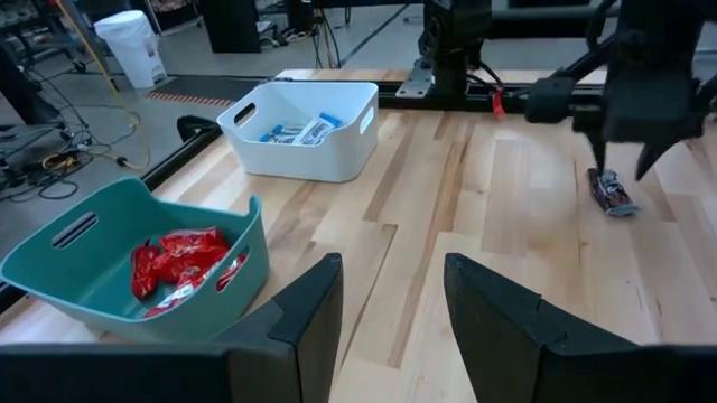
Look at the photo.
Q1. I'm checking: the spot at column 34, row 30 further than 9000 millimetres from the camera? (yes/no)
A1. no

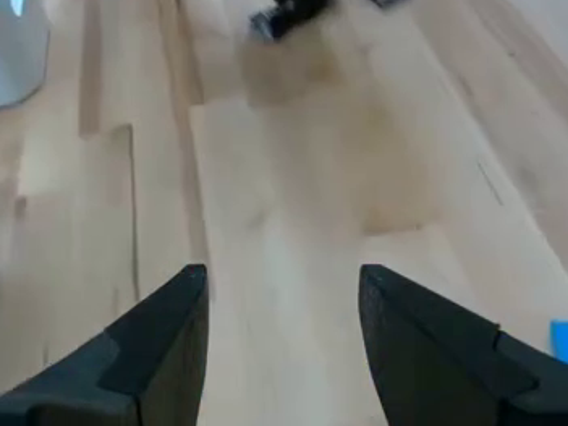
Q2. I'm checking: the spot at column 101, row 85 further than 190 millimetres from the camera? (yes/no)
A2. yes

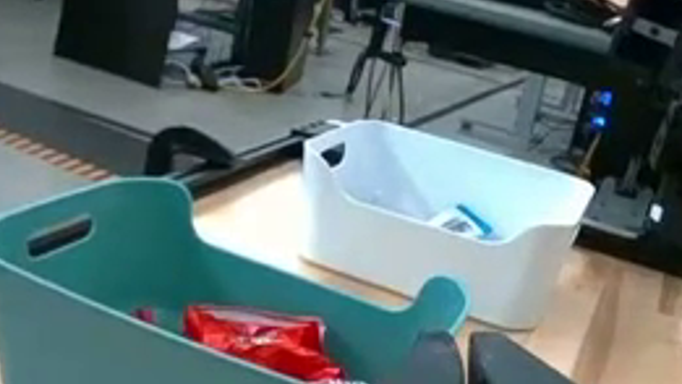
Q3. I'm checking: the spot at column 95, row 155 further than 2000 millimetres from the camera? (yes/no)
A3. yes

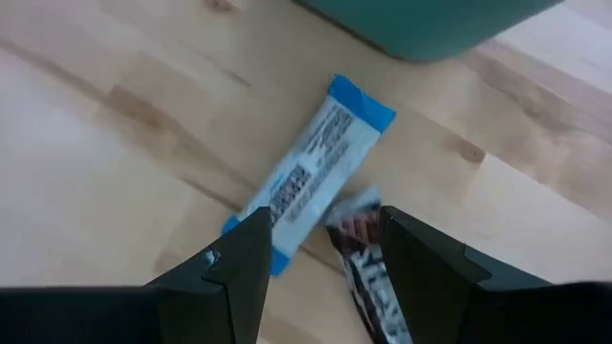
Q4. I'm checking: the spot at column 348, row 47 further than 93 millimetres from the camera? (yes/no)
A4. yes

